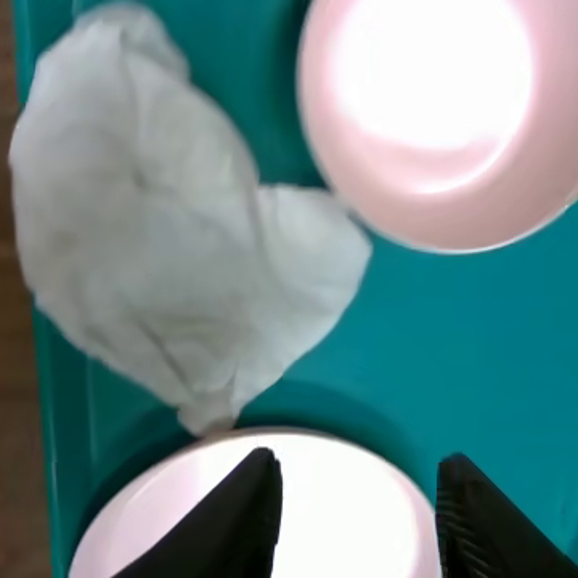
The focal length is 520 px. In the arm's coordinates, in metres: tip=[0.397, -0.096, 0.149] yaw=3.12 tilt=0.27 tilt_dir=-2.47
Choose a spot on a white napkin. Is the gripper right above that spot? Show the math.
White napkin: pixel (193, 267)
Spot straight below the gripper: (295, 283)
Gap right in the image ≈ -0.040 m
Gap up in the image ≈ 0.008 m
Image right, in the arm's axes = (cos(yaw), sin(yaw)) = (cos(3.12), sin(3.12)) = (-1.000, 0.022)
Image up, in the arm's axes = (-sin(yaw), cos(yaw)) = (-0.022, -1.000)
Move = gap right * image right + gap up * image up = -0.040 * (-1.000, 0.022) + 0.008 * (-0.022, -1.000) = (0.040, -0.009) m
New position = tip + move = (0.397, -0.096) + (0.040, -0.009) = (0.437, -0.105) m
Length of the move = sqrt(0.040^2 + (-0.009)^2) = 0.041 m
Lined up (within 0.02 m)? 0.041 >= 0.02, so no
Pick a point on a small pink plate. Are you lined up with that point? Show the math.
Small pink plate: pixel (464, 93)
Spot straight below the gripper: (295, 283)
Gap right in the image ≈ 0.074 m
Gap up in the image ≈ 0.077 m
Image right, in the arm's axes = (cos(yaw), sin(yaw)) = (cos(3.12), sin(3.12)) = (-1.000, 0.022)
Image up, in the arm's axes = (-sin(yaw), cos(yaw)) = (-0.022, -1.000)
Move = gap right * image right + gap up * image up = 0.074 * (-1.000, 0.022) + 0.077 * (-0.022, -1.000) = (-0.076, -0.075) m
New position = tip + move = (0.397, -0.096) + (-0.076, -0.075) = (0.321, -0.171) m
Length of the move = sqrt((-0.076)^2 + (-0.075)^2) = 0.107 m
Lined up (within 0.02 m)? 0.107 >= 0.02, so no
